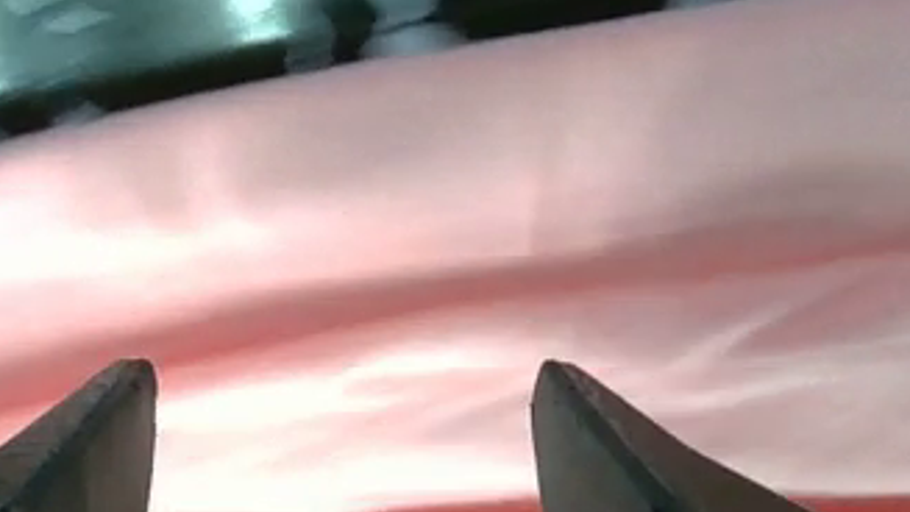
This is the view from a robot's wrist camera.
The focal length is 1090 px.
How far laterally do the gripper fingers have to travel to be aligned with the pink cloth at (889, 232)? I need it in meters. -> right: 0.076 metres
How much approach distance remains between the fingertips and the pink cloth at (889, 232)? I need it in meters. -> 0.016 metres
